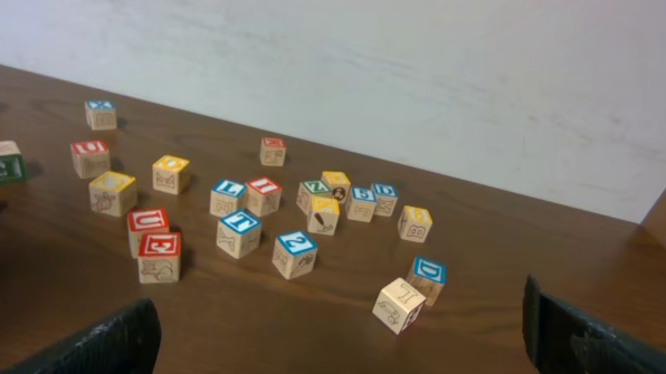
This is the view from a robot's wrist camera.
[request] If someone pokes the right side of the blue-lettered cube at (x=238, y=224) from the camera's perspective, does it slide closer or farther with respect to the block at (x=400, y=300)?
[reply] farther
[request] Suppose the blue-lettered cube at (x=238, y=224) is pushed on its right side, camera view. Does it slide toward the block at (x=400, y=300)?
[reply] no
